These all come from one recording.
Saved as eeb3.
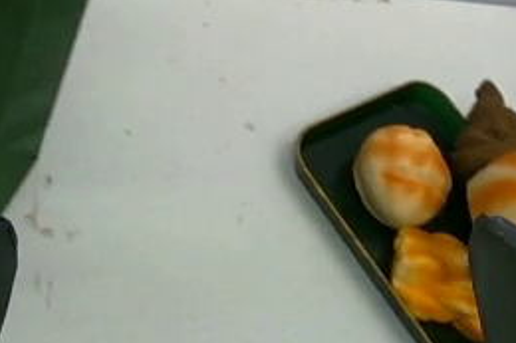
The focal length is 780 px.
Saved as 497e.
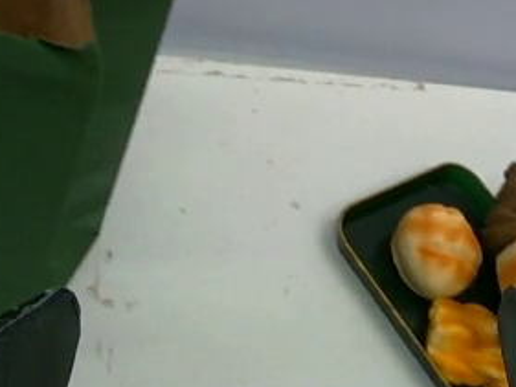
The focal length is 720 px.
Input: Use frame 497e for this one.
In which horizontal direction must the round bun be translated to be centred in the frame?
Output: left
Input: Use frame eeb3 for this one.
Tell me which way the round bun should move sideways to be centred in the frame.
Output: left
